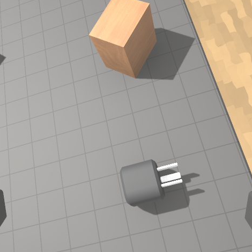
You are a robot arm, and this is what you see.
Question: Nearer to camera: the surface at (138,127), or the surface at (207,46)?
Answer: surface at (138,127)

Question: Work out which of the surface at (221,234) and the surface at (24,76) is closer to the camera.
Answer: surface at (221,234)

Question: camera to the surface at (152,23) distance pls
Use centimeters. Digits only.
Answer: 25.4

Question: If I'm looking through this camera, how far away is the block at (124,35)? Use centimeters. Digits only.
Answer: 22.7

